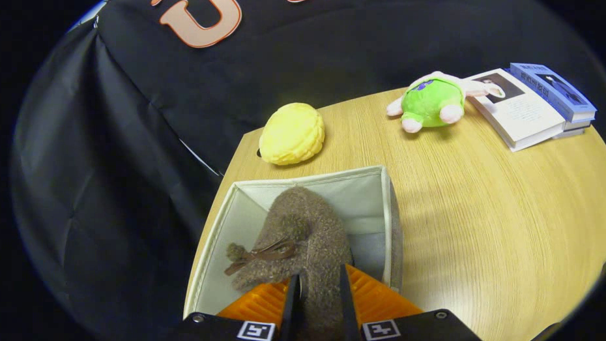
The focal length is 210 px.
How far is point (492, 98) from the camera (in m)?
0.320
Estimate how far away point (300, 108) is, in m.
0.450
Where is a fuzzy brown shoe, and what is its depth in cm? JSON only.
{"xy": [301, 243], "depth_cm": 14.7}
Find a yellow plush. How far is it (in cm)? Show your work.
Location: (291, 133)
Endpoints: (258, 145), (324, 123)
Apparent size = √((324 - 258)² + (145 - 123)²) = 70 px
True size ≈ 15.2 cm
Depth = focal length × true size / apparent size = 210 × 15.2 / 70 = 45.6 cm
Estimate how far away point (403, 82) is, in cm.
57.2
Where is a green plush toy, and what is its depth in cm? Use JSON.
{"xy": [434, 103], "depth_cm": 31.4}
